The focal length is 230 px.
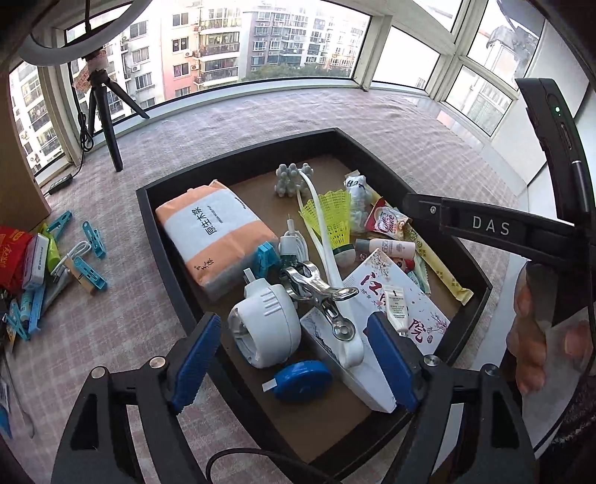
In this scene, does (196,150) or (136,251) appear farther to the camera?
(196,150)

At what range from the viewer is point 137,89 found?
0.31m

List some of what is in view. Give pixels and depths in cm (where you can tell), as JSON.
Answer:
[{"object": "tissue pack", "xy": [215, 237], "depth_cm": 19.3}, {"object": "black tray", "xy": [148, 209], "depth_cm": 20.2}, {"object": "blue tape measure", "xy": [302, 380], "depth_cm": 14.6}, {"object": "white round gadget", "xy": [264, 323], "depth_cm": 15.7}, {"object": "black tripod", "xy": [108, 123]}]

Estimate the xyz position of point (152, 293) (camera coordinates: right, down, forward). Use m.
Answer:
(-0.150, 0.044, 0.206)

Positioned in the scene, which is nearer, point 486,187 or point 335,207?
point 335,207

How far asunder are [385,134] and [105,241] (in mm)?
589

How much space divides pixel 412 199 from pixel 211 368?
194 mm

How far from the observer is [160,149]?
1.062ft

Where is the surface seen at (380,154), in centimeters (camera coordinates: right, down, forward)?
(17.2, -19.5, 40.4)

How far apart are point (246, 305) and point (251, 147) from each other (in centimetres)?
21.1

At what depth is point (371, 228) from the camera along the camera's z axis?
0.27 metres

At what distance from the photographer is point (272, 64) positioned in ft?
1.51

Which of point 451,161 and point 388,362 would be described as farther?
point 451,161

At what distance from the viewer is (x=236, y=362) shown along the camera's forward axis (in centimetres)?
18.6

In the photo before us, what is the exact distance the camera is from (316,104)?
489 mm

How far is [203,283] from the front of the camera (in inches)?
6.95

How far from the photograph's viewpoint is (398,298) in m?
0.20

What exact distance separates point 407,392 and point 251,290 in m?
0.14
